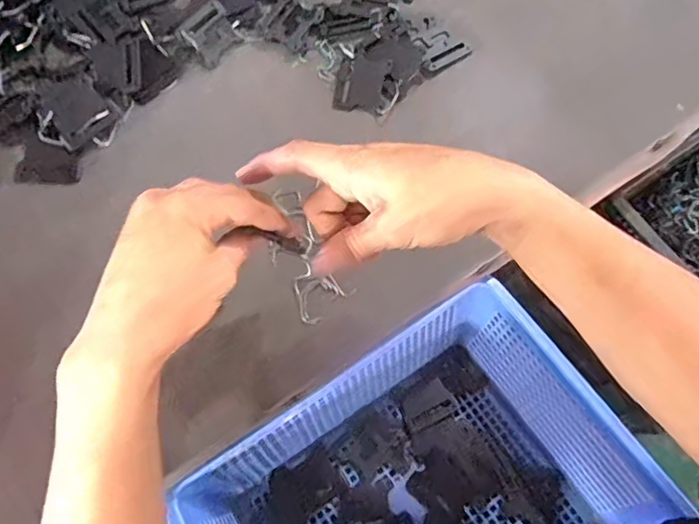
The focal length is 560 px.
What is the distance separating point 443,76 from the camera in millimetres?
491

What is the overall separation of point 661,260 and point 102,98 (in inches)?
16.84

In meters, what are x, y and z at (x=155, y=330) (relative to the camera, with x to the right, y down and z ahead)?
(-0.090, 0.032, 0.259)

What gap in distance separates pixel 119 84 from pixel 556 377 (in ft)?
1.411

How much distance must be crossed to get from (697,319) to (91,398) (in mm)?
300

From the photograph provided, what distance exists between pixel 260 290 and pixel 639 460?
29.6 centimetres

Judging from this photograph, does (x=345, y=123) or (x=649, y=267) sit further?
(x=345, y=123)

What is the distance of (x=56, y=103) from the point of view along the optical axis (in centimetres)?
44.9

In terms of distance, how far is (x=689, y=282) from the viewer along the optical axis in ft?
0.978

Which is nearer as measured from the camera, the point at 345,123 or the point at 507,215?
the point at 507,215

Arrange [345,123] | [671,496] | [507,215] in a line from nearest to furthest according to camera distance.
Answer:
[507,215] < [671,496] < [345,123]

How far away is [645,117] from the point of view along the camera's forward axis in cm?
51.6

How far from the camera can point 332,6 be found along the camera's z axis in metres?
0.504

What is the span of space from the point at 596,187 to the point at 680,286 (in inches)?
9.06

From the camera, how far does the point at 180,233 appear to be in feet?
0.874

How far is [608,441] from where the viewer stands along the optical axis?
1.379ft

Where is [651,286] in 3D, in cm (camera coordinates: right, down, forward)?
(15.5, 1.2, 29.0)

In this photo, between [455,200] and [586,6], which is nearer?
[455,200]

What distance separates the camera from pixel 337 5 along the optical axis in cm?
50.4

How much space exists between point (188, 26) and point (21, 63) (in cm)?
14.8

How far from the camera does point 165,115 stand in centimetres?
47.2

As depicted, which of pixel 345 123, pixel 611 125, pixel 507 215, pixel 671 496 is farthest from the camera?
pixel 611 125

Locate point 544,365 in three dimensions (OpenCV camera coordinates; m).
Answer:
(0.153, 0.080, 0.444)
